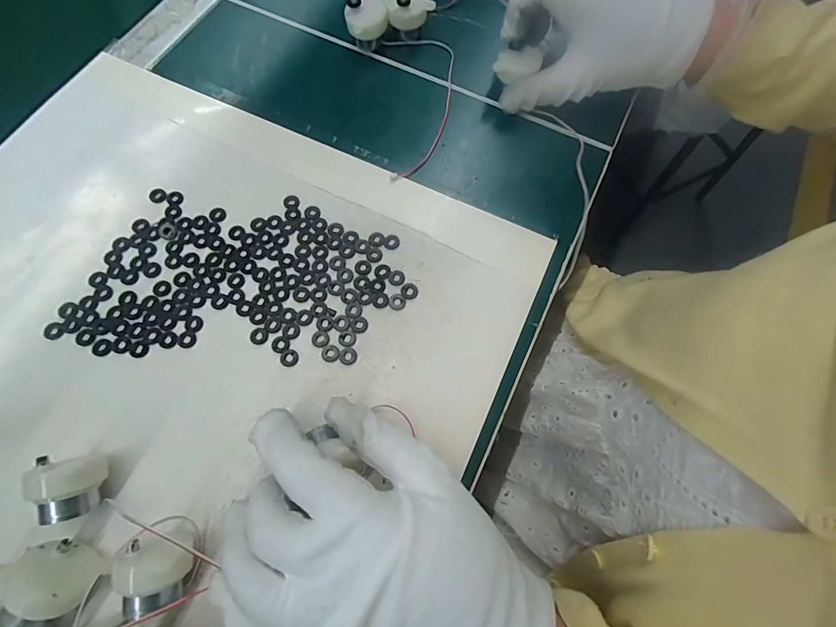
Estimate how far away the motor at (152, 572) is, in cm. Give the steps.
Edge pixels: (141, 535), (141, 617)
Real size: about 3.8 cm
Size in the image = 617 - 535 = 82 px
Focal length: about 410 px
Depth = focal length * real size / size in the image = 410 * 3.8 / 82 = 19.0 cm
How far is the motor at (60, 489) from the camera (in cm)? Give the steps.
Edge pixels: (21, 479), (106, 479)
Real size: about 4.2 cm
Size in the image = 106 - 21 = 85 px
Depth = focal length * real size / size in the image = 410 * 4.2 / 85 = 20.3 cm
